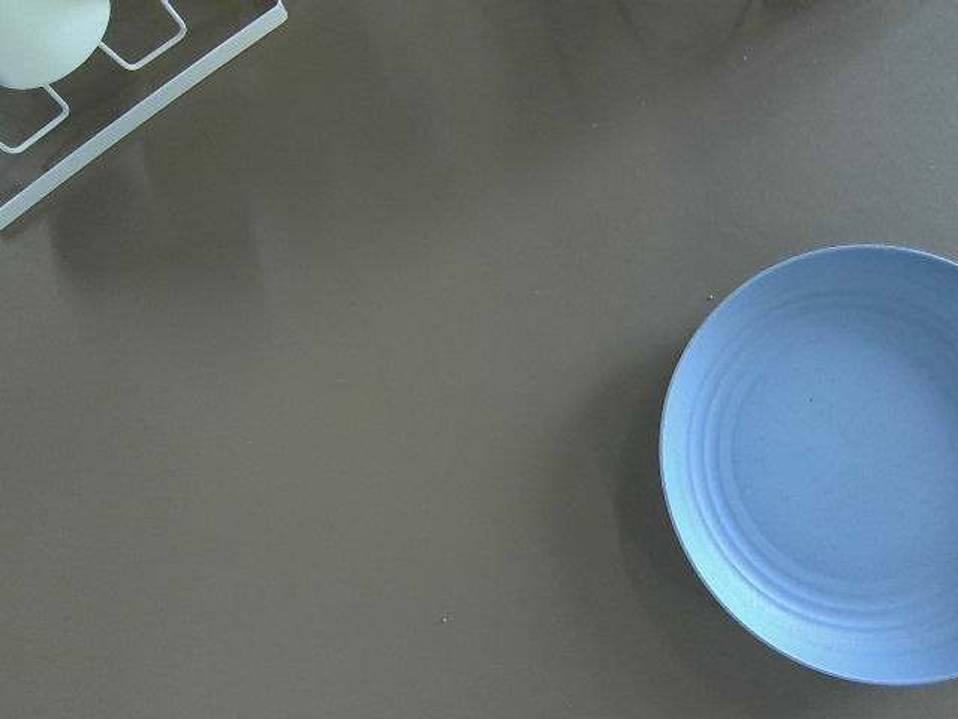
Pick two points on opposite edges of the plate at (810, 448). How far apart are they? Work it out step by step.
Real span ~ 21.1 cm
Opposite edges: (809, 253), (809, 665)
Span in pixels = 665 - 253 = 412 px
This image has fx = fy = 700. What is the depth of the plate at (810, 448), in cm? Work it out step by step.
Depth = focal length * real span / span in pixels = 700 * 21.1 / 412 = 35.8 cm
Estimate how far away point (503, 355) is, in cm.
40.2
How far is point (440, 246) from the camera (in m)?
0.413
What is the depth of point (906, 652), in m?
0.350
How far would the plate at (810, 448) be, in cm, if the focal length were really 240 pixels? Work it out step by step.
Depth = focal length * real span / span in pixels = 240 * 21.1 / 412 = 12.3 cm
